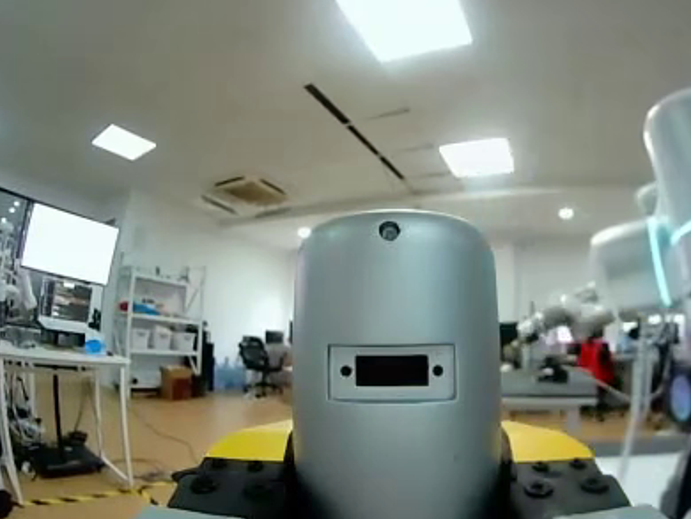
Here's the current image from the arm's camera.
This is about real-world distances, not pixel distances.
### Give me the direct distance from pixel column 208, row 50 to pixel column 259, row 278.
Straight line: 13.4ft.

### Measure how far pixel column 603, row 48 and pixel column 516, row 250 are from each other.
It comes to 11.3ft.

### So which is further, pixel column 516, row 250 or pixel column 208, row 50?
Looks like pixel column 516, row 250.

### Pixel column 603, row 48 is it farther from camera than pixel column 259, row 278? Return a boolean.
False

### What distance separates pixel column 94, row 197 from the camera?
The depth is 15.1ft.

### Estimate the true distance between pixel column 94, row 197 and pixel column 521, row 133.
Straight line: 18.1ft.

